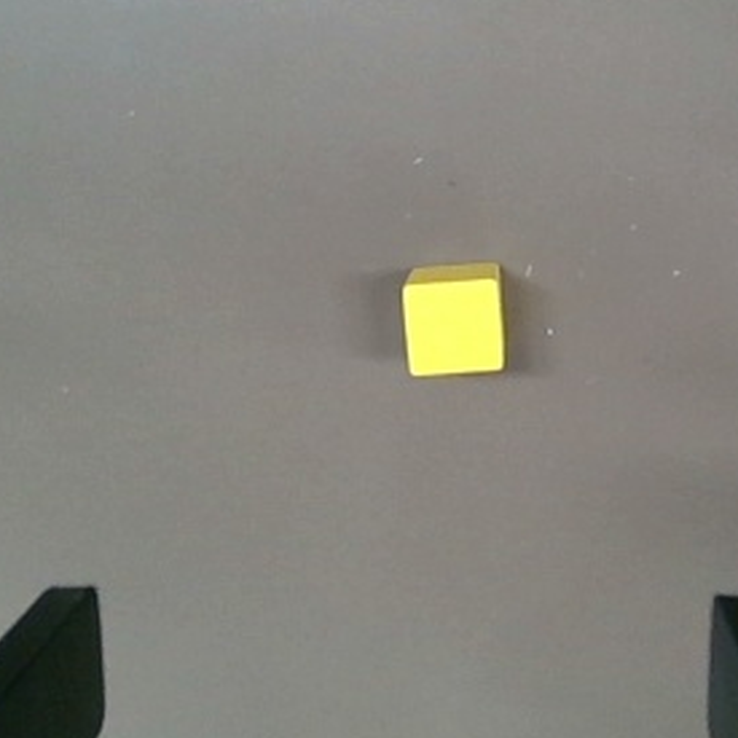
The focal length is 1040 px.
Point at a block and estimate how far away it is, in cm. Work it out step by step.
Position in the image: (452, 304)
Edge pixels: (450, 267), (456, 375)
Span in pixels = √((456 − 450)² + (375 − 267)²) = 108 px
Real span ≈ 5.7 cm
Depth = focal length × real span ÷ span in pixels = 1040 × 5.7 ÷ 108 = 54.9 cm
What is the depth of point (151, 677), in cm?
64.5
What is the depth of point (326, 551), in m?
0.623
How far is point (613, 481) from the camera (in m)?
0.602
